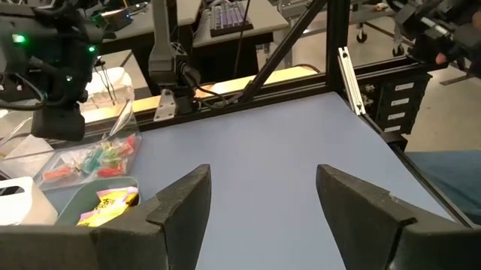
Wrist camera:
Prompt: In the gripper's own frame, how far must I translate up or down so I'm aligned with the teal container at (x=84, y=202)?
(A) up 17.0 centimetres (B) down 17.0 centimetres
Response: (B)

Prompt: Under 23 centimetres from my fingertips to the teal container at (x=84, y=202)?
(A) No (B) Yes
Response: (A)

